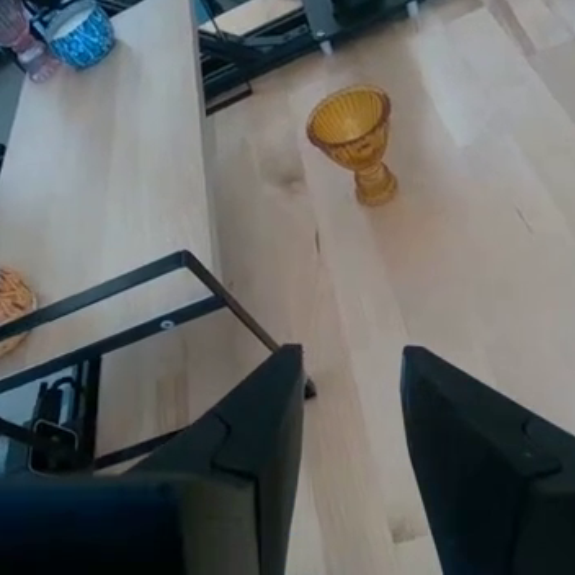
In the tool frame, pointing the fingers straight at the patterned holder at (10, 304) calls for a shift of 189 millimeters left and 70 millimeters down.
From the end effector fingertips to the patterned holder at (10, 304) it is 280 millimeters.
